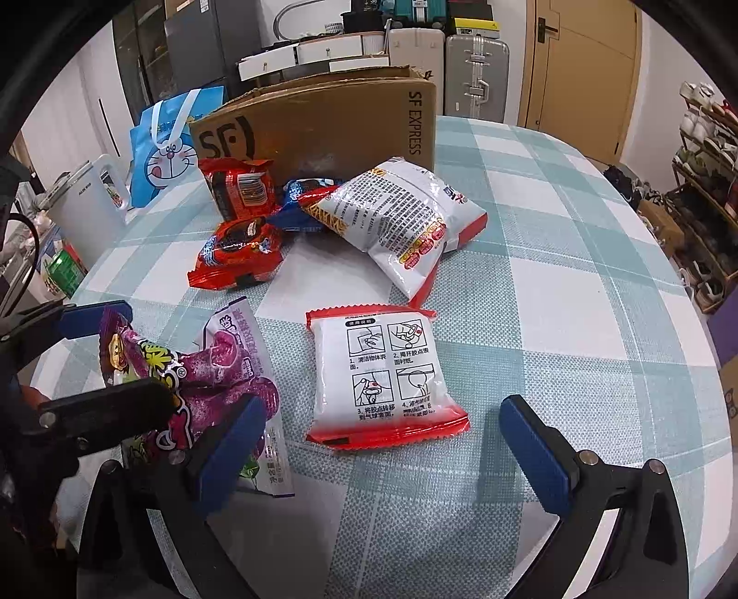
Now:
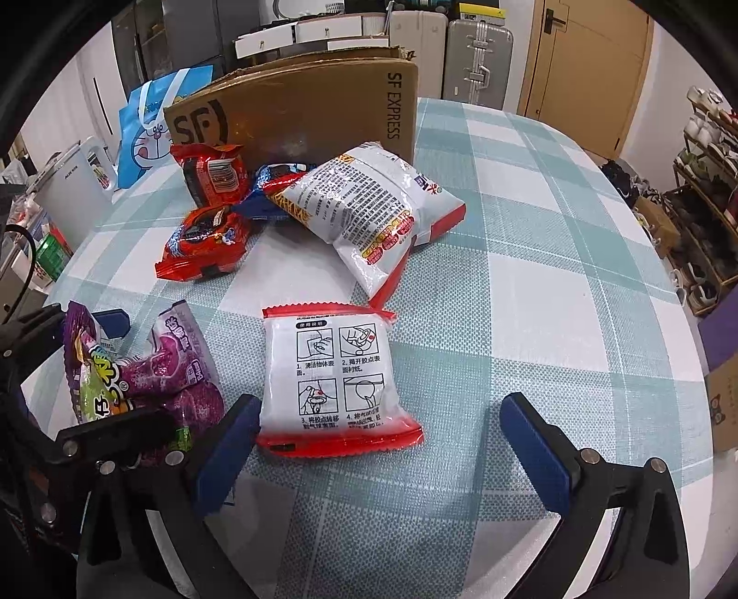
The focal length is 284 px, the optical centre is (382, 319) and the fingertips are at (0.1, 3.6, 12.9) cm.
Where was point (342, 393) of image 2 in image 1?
[396, 383]
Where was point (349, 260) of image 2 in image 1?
[386, 266]
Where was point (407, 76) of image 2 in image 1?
[426, 95]
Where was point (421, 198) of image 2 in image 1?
[451, 207]
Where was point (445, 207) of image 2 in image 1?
[470, 215]
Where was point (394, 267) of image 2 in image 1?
[430, 271]
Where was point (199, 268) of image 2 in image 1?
[234, 277]
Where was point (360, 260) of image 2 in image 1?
[398, 265]
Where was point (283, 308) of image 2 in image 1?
[328, 311]
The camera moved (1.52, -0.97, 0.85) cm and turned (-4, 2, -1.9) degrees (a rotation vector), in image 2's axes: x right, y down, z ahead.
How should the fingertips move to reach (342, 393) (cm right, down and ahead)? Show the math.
Match in image 1: (396, 383)
Lens distortion: small
Corrected for the turn = (396, 383) rotated by (4, -2, 1.9) degrees = (384, 363)
Disparity in x = 384 - 342 = 42 px
Pixels from centre = 384 - 382 = 2 px
Depth = (focal length · move right - pixels from centre · move ahead) / disparity = (284 · 1.52 - 2 · 0.85) / 42 = (431.68 - 1.7) / 42 = 429.98 / 42 = 10.2 cm
Right of the camera = (x - centre x) · depth / focal length = (342 - 382) · 10.2 / 284 = -1.4 cm
Down from the camera = (y - centre y) · depth / focal length = (393 - 319) · 10.2 / 284 = 2.7 cm
Offset = (right, down, depth) - fingertips = (-1.4, 2.7, 10.2) - (0.1, 3.6, 12.9) = (-1.5, -0.9, -2.7) cm
If I closed now, would that point be between the fingertips? maybe
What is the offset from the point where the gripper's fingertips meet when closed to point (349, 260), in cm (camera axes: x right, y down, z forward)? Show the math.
Match in image 1: (386, 266)
Lens distortion: small
Corrected for the turn = (386, 266) rotated by (4, -2, 1.9) degrees = (378, 245)
Disparity in x = 378 - 349 = 29 px
Pixels from centre = 378 - 382 = -4 px
Depth = (focal length · move right - pixels from centre · move ahead) / disparity = (284 · 1.52 - (-4) · 0.85) / 29 = (431.68 - (-3.4)) / 29 = 435.08 / 29 = 15.0 cm
Right of the camera = (x - centre x) · depth / focal length = (349 - 382) · 15.0 / 284 = -1.7 cm
Down from the camera = (y - centre y) · depth / focal length = (260 - 319) · 15.0 / 284 = -3.1 cm
Offset = (right, down, depth) - fingertips = (-1.7, -3.1, 15.0) - (0.1, 3.6, 12.9) = (-1.8, -6.7, 2.1) cm
If I closed now, would that point be between the fingertips? no
